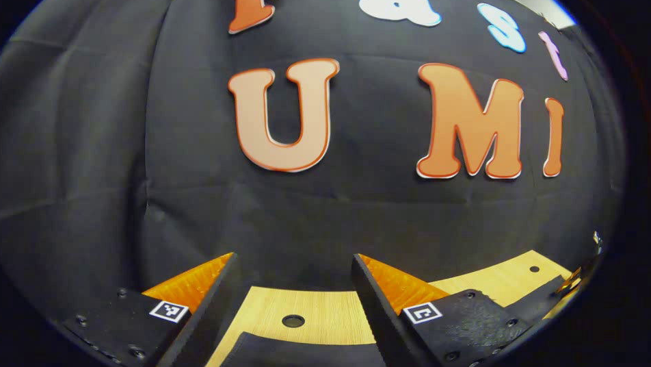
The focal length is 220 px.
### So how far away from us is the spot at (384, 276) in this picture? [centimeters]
11.4 cm.

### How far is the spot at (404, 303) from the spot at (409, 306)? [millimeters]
4 mm.

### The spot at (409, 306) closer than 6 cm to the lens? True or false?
False.

